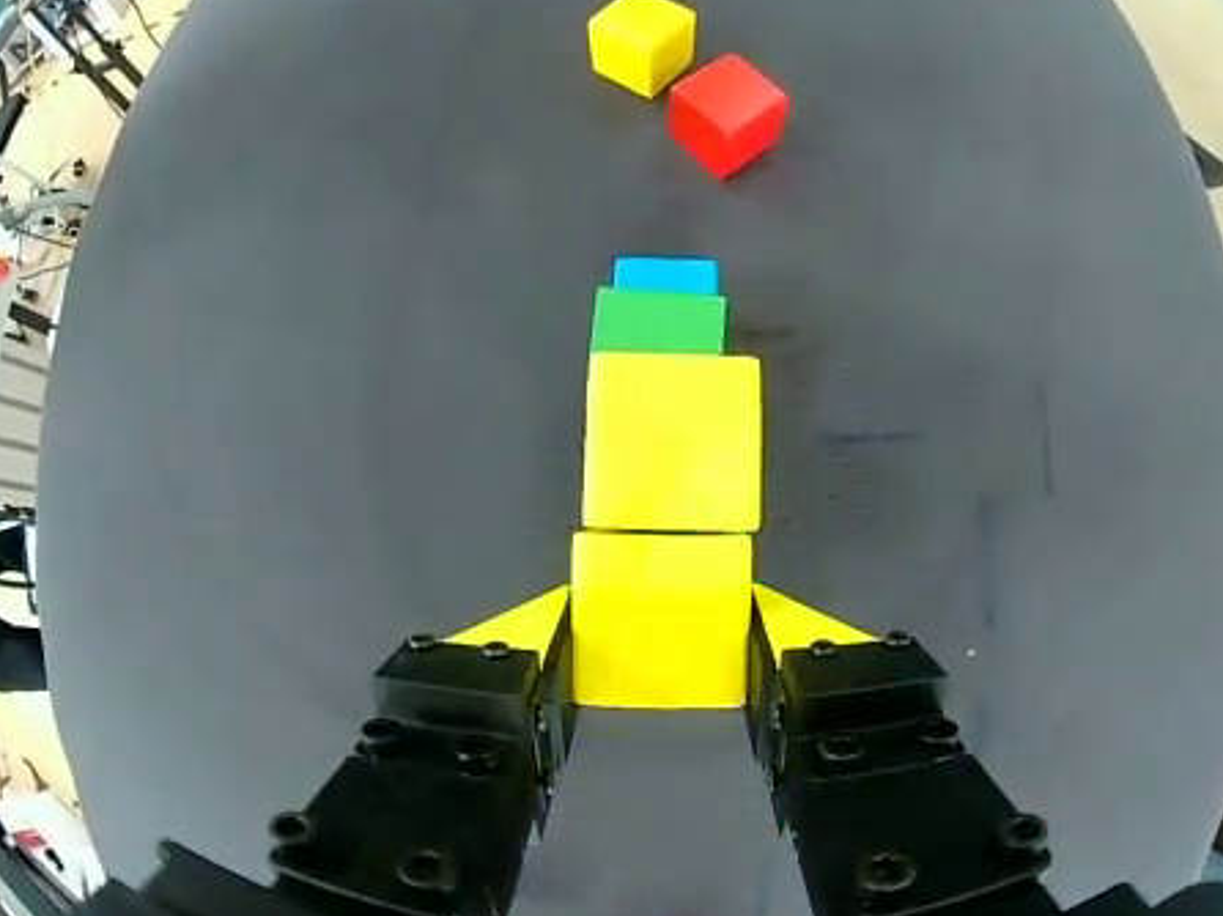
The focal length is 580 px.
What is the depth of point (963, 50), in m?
0.230
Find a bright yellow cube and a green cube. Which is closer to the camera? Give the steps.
Bright yellow cube: pixel (659, 601), depth ≈ 9.8 cm
Green cube: pixel (637, 319), depth ≈ 13.0 cm
Depths: 9.8 < 13.0
Answer: bright yellow cube
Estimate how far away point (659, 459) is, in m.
0.092
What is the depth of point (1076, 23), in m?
0.248
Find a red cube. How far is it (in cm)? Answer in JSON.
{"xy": [728, 108], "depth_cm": 18.1}
